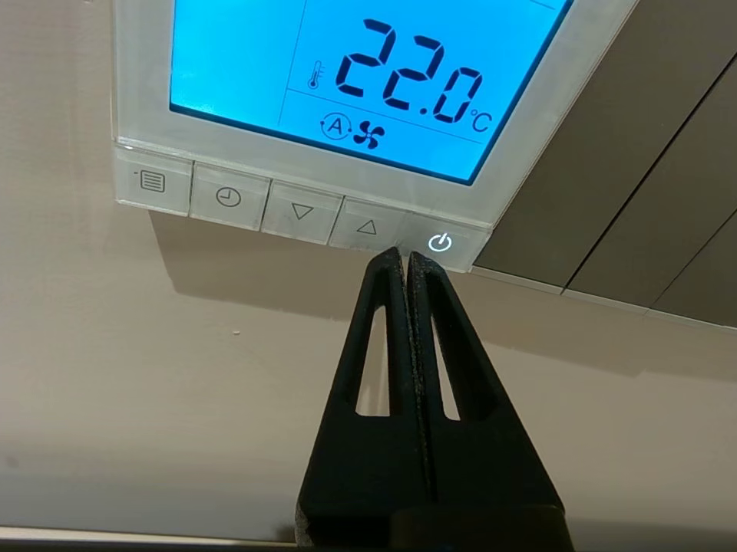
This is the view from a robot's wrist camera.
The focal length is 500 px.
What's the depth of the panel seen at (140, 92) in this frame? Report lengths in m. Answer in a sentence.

The panel seen at (140, 92) has a depth from the camera of 0.094 meters.

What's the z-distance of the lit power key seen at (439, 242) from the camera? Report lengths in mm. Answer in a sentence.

From where the picture was taken, the lit power key seen at (439, 242) is about 123 millimeters away.

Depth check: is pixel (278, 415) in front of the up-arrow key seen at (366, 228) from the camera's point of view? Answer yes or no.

No

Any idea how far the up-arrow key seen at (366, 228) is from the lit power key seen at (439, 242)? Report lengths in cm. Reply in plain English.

Straight-line distance, the up-arrow key seen at (366, 228) to the lit power key seen at (439, 242): 1.9 centimeters.

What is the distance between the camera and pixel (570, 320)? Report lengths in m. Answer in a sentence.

Seen from the camera, pixel (570, 320) lies at a depth of 0.171 meters.

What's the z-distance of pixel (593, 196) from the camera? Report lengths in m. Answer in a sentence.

Seen from the camera, pixel (593, 196) lies at a depth of 0.119 meters.

